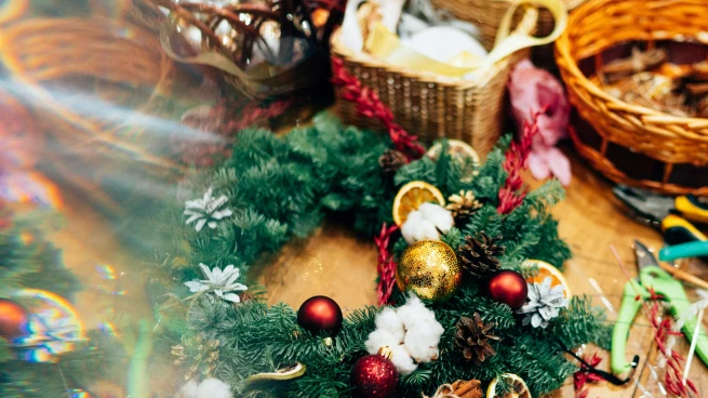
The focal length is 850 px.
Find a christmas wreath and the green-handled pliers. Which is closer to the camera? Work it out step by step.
Christmas wreath: at (388, 348), depth ≈ 71.2 cm
Green-handled pliers: at (669, 296), depth ≈ 82.9 cm
Depths: 71.2 < 82.9
Closer to the camera: christmas wreath
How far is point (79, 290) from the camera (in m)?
0.668
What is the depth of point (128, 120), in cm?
70.7
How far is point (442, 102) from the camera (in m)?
0.872
